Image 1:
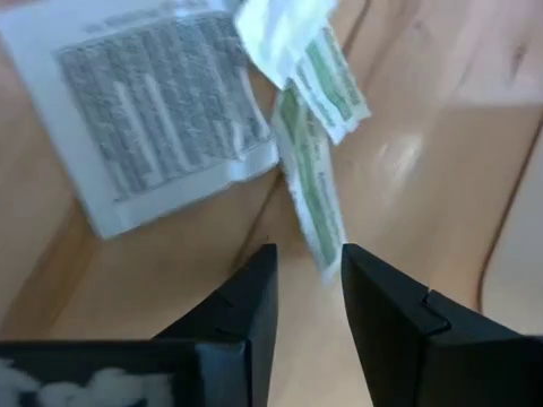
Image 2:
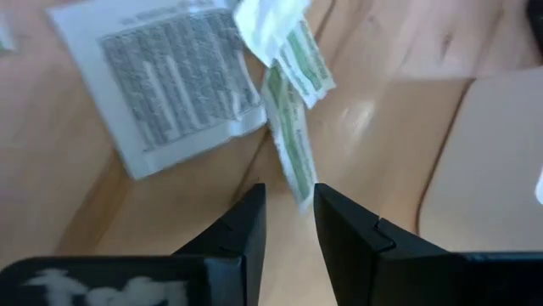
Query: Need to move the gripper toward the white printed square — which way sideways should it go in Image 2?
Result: Left
